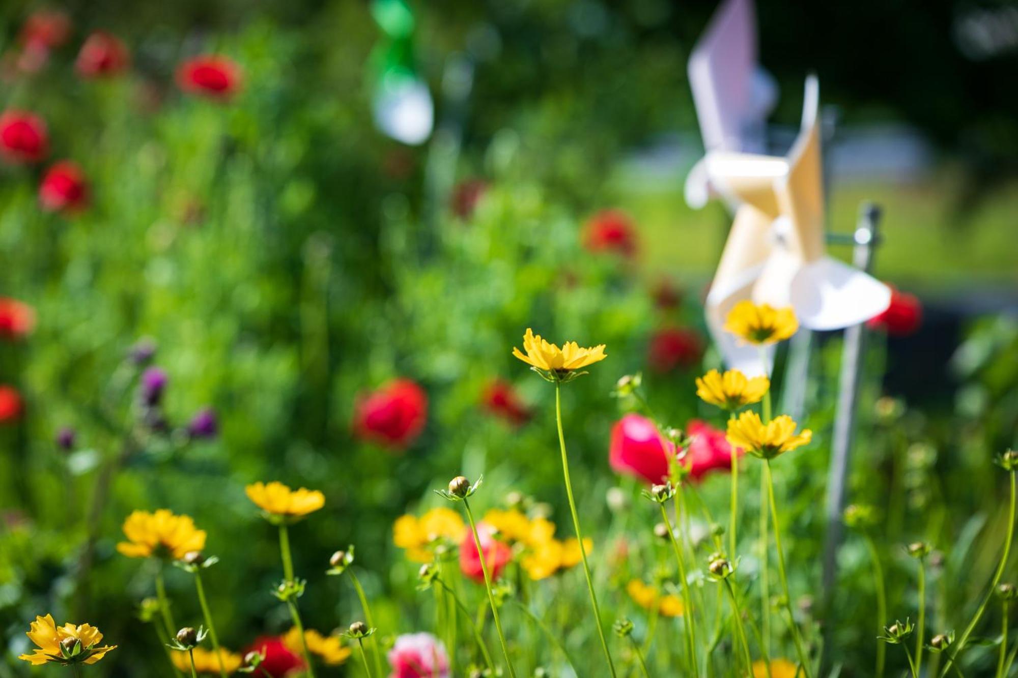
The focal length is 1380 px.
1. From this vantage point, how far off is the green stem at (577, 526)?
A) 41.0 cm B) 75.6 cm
B)
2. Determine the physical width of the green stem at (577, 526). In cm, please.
0.2 cm
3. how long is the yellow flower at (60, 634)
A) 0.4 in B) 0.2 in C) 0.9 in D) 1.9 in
D)
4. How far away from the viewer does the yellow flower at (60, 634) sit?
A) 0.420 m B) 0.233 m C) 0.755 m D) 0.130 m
C)
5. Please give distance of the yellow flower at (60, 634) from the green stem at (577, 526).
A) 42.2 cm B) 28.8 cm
B)
